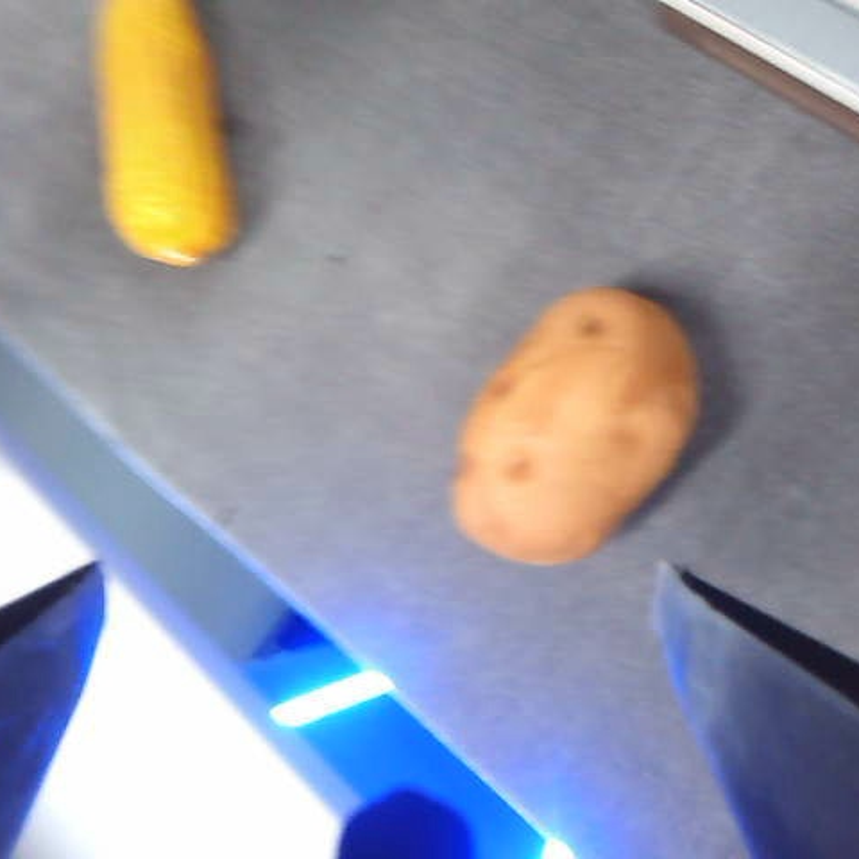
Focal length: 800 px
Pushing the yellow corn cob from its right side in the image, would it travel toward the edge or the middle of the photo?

the edge

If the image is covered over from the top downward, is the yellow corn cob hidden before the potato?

yes

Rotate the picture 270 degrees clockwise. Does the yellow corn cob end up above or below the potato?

below

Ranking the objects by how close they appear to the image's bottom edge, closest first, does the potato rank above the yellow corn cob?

yes

